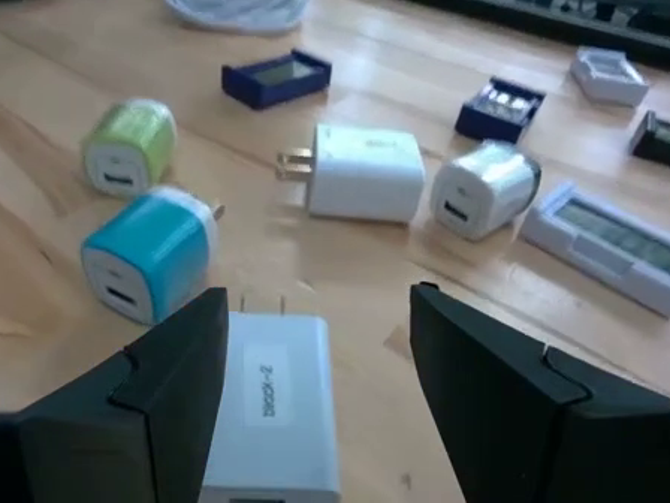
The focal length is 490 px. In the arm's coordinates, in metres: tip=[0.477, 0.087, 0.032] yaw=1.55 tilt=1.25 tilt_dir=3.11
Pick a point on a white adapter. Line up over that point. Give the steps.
White adapter: pixel (361, 171)
Where the gripper would land: (323, 367)
Error right in the image ≈ 0.020 m
Error up in the image ≈ 0.090 m
Image right, in the arm's axes = (cos(yaw), sin(yaw)) = (cos(1.55), sin(1.55)) = (0.021, 1.000)
Image up, in the arm's axes = (-sin(yaw), cos(yaw)) = (-1.000, 0.021)
Move = error right × image right + error up × image up = 0.020 × (0.021, 1.000) + 0.090 × (-1.000, 0.021) = (-0.090, 0.022) m
Goal = tip + move = (0.477, 0.087) + (-0.090, 0.022) = (0.387, 0.109) m
Distance to move = √((-0.090)² + 0.022²) = 0.093 m
Lined up before moving (within 0.02 m)? 0.093 ≥ 0.02, so no
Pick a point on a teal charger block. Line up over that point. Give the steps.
Teal charger block: pixel (147, 253)
Where the gripper would land: (323, 367)
Error right in the image ≈ -0.051 m
Error up in the image ≈ 0.033 m
Image right, in the arm's axes = (cos(yaw), sin(yaw)) = (cos(1.55), sin(1.55)) = (0.021, 1.000)
Image up, in the arm's axes = (-sin(yaw), cos(yaw)) = (-1.000, 0.021)
Move = error right × image right + error up × image up = -0.051 × (0.021, 1.000) + 0.033 × (-1.000, 0.021) = (-0.034, -0.050) m
Goal = tip + move = (0.477, 0.087) + (-0.034, -0.050) = (0.443, 0.037) m
Distance to move = √((-0.034)² + (-0.050)²) = 0.060 m
Lined up before moving (within 0.02 m)? 0.060 ≥ 0.02, so no
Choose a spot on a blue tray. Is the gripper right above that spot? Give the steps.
Blue tray: pixel (271, 83)
Where the gripper would land: (323, 367)
Error right in the image ≈ -0.017 m
Error up in the image ≈ 0.199 m
Image right, in the arm's axes = (cos(yaw), sin(yaw)) = (cos(1.55), sin(1.55)) = (0.021, 1.000)
Image up, in the arm's axes = (-sin(yaw), cos(yaw)) = (-1.000, 0.021)
Move = error right × image right + error up × image up = -0.017 × (0.021, 1.000) + 0.199 × (-1.000, 0.021) = (-0.199, -0.013) m
Goal = tip + move = (0.477, 0.087) + (-0.199, -0.013) = (0.278, 0.074) m
Distance to move = √((-0.199)² + (-0.013)²) = 0.199 m
Lined up (within 0.02 m)? 0.199 ≥ 0.02, so no
